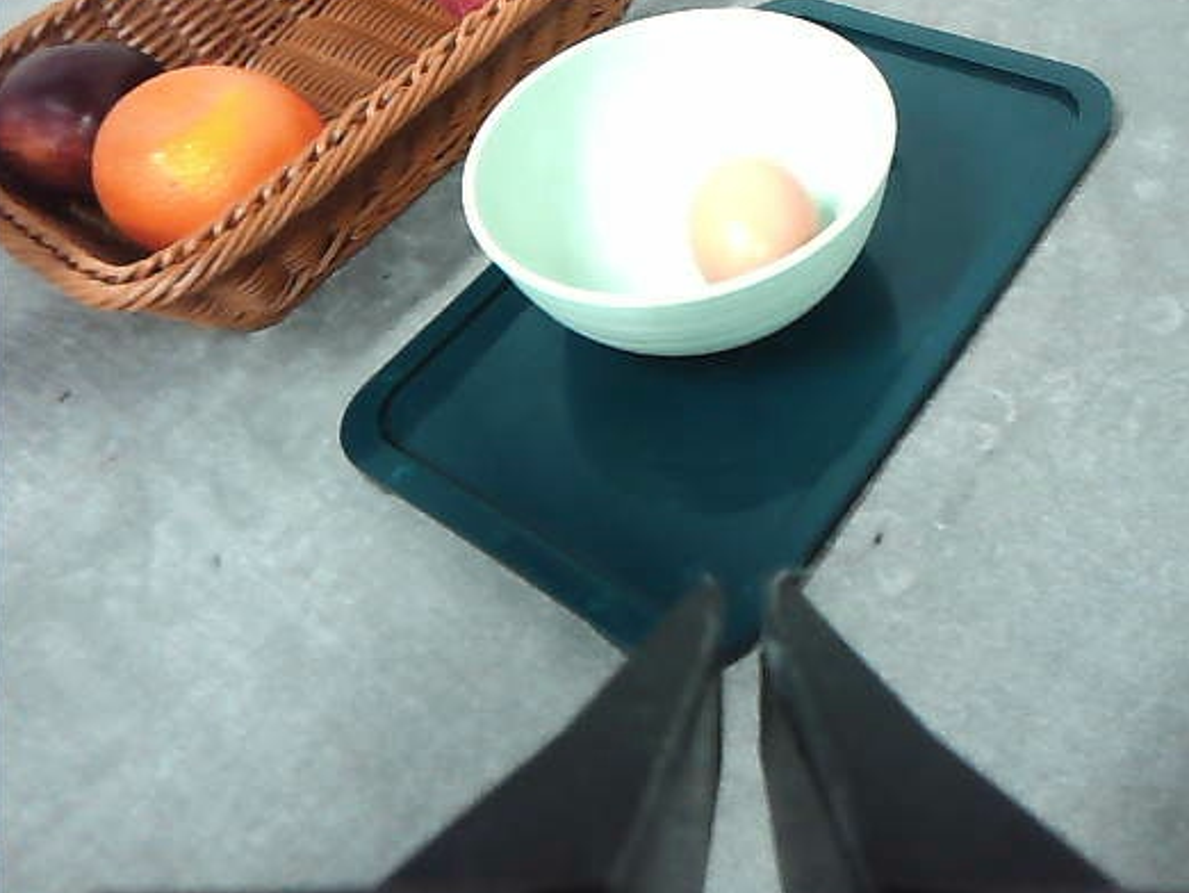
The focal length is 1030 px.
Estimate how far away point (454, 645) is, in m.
0.29
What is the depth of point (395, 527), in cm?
31.9
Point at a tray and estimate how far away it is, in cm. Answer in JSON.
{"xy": [616, 474], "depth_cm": 31.5}
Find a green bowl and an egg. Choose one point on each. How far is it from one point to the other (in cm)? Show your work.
Green bowl: at (586, 167), depth ≈ 35.6 cm
Egg: at (752, 212), depth ≈ 32.9 cm
Gap across the image ≈ 6.1 cm
Depth gap = 35.6 - 32.9 = 2.7 cm
Total distance = sqrt(gap across the image^2 + depth gap^2) = sqrt(6.1^2 + 2.7^2) = 6.7 cm
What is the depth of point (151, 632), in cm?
31.0
